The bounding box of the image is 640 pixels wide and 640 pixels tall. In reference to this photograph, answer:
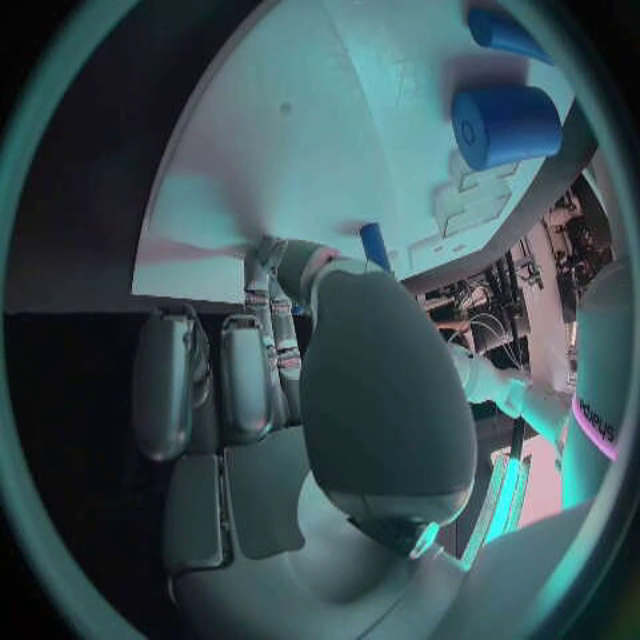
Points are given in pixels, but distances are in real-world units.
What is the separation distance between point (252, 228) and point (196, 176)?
55 millimetres

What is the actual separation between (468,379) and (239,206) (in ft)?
1.638

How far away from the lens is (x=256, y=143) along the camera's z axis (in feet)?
0.221

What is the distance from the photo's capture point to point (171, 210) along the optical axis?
0.079 m

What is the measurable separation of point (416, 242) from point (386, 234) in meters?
0.058

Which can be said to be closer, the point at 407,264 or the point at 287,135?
the point at 287,135

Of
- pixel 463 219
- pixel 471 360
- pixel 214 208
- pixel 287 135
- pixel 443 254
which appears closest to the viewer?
pixel 287 135

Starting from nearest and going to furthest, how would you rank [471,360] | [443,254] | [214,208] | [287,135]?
[287,135] → [214,208] → [443,254] → [471,360]

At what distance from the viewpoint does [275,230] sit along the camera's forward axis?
0.436 ft

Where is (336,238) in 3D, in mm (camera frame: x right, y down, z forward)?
(20, -62, 164)

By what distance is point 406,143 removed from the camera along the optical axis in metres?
0.078

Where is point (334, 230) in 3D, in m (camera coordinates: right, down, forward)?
(0.017, -0.063, 0.152)

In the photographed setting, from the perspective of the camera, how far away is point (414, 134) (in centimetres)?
7.2

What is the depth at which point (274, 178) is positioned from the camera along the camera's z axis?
0.292 ft

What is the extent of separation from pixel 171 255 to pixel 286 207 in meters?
0.097

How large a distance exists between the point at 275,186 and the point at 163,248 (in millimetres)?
94

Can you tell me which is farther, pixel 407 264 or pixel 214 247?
pixel 407 264

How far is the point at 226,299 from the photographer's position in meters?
0.221

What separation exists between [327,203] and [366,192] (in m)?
0.029

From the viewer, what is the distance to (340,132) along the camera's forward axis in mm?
71

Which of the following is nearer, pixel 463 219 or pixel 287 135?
pixel 287 135

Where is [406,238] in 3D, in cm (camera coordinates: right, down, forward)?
(10.5, -7.5, 18.5)

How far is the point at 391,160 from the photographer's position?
90 mm
